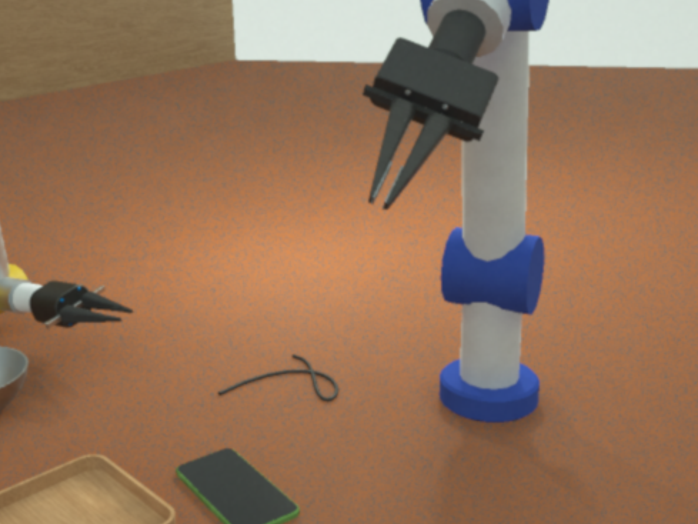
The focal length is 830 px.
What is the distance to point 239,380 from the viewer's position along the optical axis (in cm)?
116.2

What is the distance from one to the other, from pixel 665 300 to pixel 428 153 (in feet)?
2.899

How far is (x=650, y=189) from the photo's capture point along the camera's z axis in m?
2.151

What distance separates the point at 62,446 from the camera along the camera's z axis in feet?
3.287

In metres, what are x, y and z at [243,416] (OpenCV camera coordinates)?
(-0.136, 0.198, 1.068)

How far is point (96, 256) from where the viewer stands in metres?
1.698

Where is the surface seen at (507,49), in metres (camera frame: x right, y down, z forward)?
(0.170, -0.228, 0.895)

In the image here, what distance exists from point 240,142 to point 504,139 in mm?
2042

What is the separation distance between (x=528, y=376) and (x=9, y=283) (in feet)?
2.592

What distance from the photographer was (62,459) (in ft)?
3.198

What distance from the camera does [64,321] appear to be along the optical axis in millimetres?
1192

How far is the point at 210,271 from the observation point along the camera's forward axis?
1.596 meters

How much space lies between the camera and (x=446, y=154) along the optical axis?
8.551 ft

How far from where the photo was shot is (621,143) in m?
2.726

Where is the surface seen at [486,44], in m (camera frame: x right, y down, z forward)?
(0.129, -0.205, 0.786)
